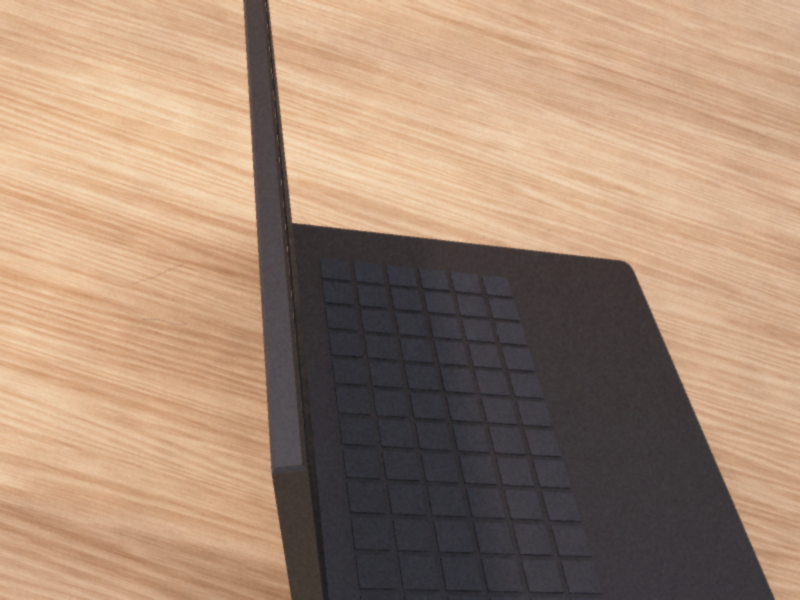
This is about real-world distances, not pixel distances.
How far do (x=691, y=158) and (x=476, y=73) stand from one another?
0.570ft

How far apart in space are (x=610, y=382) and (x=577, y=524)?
0.104 metres

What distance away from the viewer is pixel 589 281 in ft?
2.097

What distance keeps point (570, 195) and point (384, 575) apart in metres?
0.353

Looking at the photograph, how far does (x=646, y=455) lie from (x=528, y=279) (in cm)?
13.2

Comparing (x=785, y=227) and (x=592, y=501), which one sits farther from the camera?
(x=785, y=227)

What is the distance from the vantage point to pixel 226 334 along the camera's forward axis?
0.547 m

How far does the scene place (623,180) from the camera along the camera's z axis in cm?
75.6

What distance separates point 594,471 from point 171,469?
20.4cm

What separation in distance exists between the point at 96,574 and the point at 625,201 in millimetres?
449

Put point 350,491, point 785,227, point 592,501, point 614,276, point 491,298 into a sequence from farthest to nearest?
point 785,227, point 614,276, point 491,298, point 592,501, point 350,491

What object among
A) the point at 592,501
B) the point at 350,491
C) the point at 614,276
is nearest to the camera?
the point at 350,491

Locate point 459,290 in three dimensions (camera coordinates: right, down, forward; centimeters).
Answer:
(3.3, -0.5, 60.0)

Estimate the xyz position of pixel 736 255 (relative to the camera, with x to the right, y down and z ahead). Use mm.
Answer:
(227, -30, 723)

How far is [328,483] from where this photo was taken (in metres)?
0.480

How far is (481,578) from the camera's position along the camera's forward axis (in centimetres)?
46.4

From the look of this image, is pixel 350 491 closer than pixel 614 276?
Yes

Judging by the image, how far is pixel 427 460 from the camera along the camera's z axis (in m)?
0.503

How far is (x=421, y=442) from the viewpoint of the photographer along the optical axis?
20.10 inches

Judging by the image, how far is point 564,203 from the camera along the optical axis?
71.5 centimetres

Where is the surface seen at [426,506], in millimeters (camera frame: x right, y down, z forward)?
(12, 93, 485)

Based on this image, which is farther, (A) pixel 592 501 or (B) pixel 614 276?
(B) pixel 614 276

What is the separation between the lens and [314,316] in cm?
55.6
